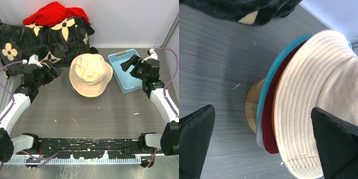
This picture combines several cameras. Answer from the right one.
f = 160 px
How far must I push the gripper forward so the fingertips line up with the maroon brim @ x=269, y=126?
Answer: 0.036 m
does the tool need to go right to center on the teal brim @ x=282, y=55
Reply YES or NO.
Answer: YES
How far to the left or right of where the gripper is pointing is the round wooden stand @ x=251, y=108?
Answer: 0.027 m to the left
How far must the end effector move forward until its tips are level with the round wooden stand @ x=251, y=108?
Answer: 0.117 m
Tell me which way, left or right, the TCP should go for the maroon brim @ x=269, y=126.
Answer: right
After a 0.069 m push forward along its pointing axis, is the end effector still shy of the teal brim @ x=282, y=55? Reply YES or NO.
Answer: YES
